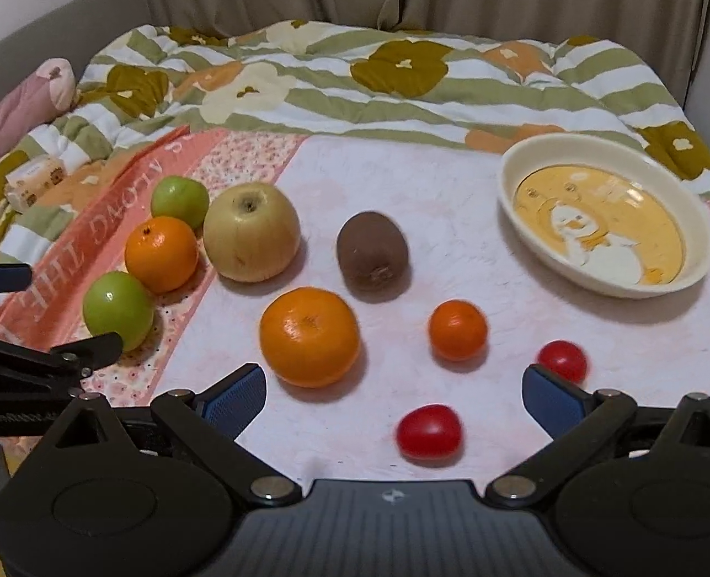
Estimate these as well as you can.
the point at [569, 76] to the point at [543, 407] straight line (inches) = 44.3
depth at the point at [59, 218] (inches) = 26.3
the point at [293, 10] depth beyond the point at [619, 142] (inches) = 21.5
